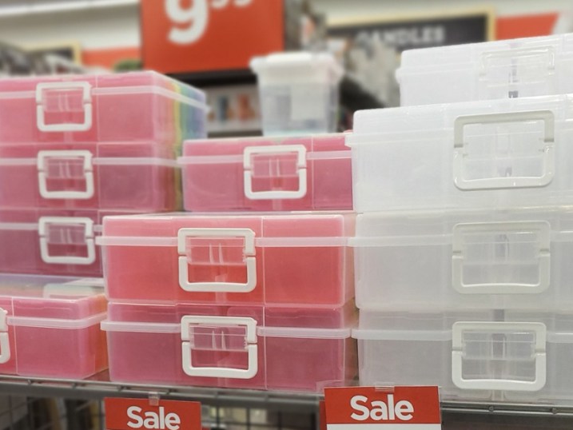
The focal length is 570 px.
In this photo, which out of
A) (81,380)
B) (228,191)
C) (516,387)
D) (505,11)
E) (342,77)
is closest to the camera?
(516,387)

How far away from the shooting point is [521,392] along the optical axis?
27.5 inches

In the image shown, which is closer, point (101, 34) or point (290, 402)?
point (290, 402)

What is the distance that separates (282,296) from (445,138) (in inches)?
11.5

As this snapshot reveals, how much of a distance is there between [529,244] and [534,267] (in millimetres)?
28

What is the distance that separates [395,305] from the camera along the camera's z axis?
0.73 metres

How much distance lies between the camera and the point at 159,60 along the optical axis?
1902 millimetres

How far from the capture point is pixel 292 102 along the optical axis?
5.09ft

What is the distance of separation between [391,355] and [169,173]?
52 cm

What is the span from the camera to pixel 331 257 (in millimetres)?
752

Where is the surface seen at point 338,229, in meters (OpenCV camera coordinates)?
(0.07, 0.02, 0.75)

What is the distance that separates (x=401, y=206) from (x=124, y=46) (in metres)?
4.53

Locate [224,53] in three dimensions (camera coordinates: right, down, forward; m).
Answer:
(-0.20, -0.53, 1.87)

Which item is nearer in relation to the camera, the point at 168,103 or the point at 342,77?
the point at 168,103

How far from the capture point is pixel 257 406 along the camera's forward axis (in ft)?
2.44

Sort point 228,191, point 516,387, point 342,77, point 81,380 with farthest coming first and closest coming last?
point 342,77
point 228,191
point 81,380
point 516,387

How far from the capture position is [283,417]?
4.73ft

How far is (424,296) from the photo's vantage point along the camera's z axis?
0.72m

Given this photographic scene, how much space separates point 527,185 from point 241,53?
1.36 m

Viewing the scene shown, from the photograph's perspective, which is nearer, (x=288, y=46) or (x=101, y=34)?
(x=288, y=46)

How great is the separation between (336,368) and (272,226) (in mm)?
208

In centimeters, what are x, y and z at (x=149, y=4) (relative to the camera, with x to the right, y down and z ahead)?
(-45, -69, 188)

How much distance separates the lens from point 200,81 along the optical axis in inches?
76.9
